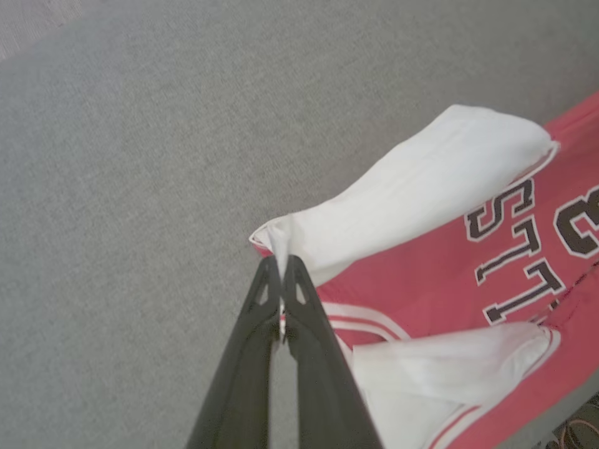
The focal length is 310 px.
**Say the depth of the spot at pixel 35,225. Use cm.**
I'd say 19.7 centimeters.

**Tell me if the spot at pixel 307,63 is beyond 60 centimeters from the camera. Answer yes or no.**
No

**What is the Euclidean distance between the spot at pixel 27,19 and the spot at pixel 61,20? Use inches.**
3.0 inches or so.

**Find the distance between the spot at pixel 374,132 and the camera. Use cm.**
The camera is 22.6 centimeters from the spot at pixel 374,132.

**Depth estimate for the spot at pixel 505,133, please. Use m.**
Approximately 0.131 meters.

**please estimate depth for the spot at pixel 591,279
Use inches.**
Roughly 8.8 inches.

